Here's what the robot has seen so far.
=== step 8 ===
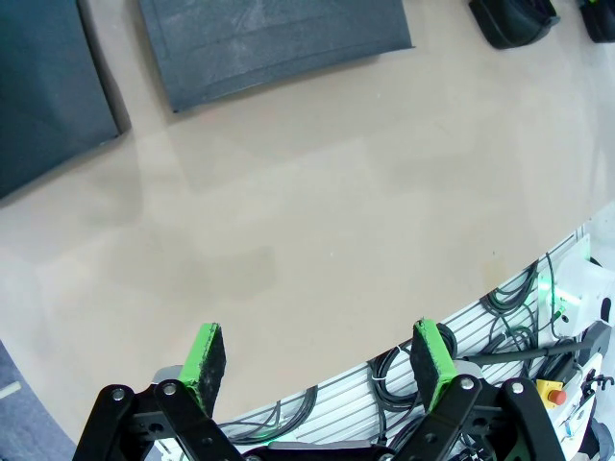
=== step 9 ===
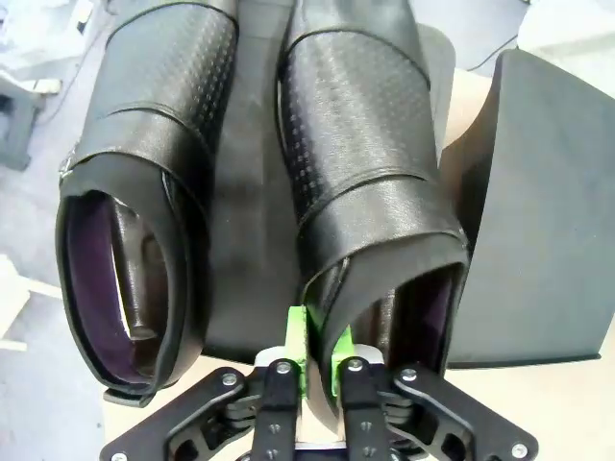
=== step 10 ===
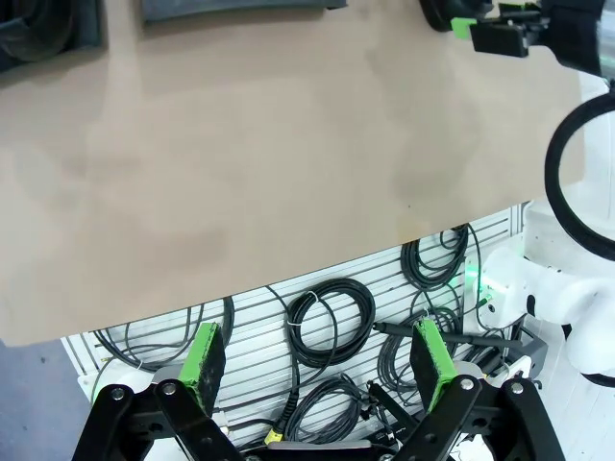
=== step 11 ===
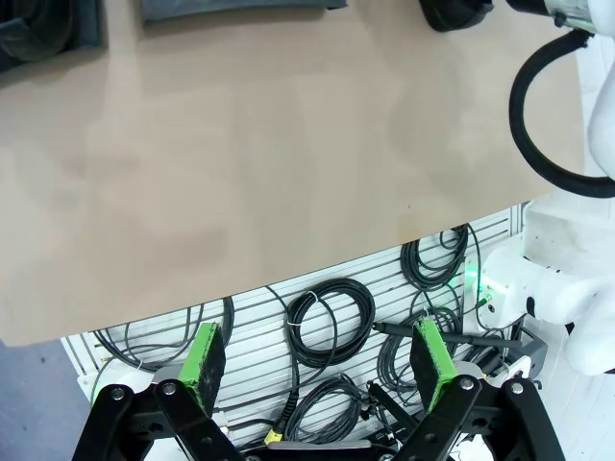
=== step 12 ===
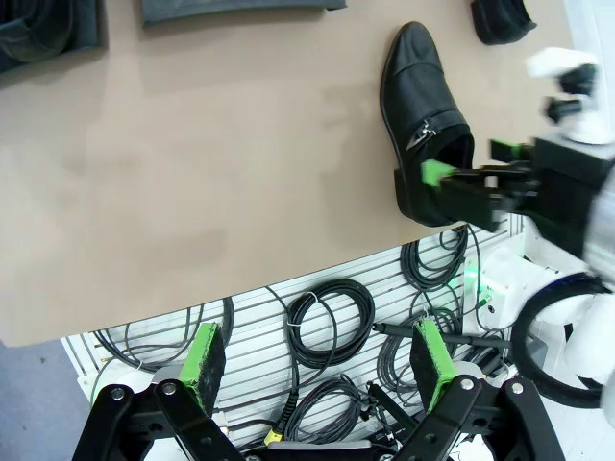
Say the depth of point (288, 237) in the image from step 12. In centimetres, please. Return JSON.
{"result_cm": 42.4}
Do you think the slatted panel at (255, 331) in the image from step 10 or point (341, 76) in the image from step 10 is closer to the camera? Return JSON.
{"result": "point (341, 76) in the image from step 10"}
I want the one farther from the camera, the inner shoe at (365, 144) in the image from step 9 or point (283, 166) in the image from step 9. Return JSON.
{"result": "point (283, 166) in the image from step 9"}
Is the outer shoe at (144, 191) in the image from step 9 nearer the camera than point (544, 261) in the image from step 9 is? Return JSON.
{"result": true}
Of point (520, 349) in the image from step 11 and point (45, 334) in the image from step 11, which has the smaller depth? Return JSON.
{"result": "point (45, 334) in the image from step 11"}
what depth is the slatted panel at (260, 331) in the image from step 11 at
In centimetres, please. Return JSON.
{"result_cm": 59.7}
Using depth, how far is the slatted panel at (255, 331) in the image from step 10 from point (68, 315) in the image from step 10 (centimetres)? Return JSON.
{"result_cm": 32.6}
